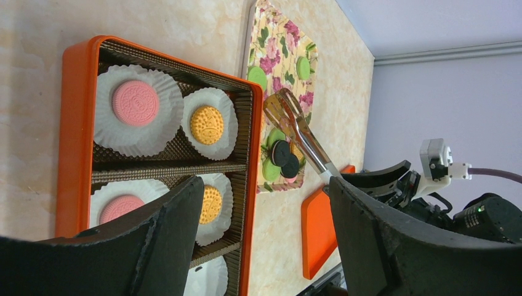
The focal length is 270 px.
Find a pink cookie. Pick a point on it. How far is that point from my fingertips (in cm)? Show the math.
Where the fingertips would meet: at (265, 182), depth: about 14.9 cm
Pink cookie: at (135, 98), depth: about 25.5 cm
Ahead = object depth - fingertip depth = 25.5 - 14.9 = 10.6 cm
Right of the fingertips: about -12.5 cm
Down from the fingertips: about -6.7 cm
Distance = sqrt(ahead^2 + right^2 + down^2) = sqrt(10.6^2 + (-12.5)^2 + (-6.7)^2) = 17.7 cm
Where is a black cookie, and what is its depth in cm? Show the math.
Location: (279, 154)
Edge pixels: (281, 140), (281, 166)
Apparent size = 166 - 140 = 26 px
Real size: about 4.5 cm
Depth = focal length * real size / apparent size = 270 * 4.5 / 26 = 46.7 cm
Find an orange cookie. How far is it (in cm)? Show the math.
Location: (207, 124)
Edge pixels: (207, 105), (207, 144)
Apparent size = 144 - 105 = 39 px
Real size: about 4.8 cm
Depth = focal length * real size / apparent size = 270 * 4.8 / 39 = 33.2 cm
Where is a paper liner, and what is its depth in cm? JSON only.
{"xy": [136, 141], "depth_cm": 26.5}
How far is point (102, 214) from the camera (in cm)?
24.4
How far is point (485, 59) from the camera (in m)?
0.822
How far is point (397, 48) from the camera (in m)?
0.909
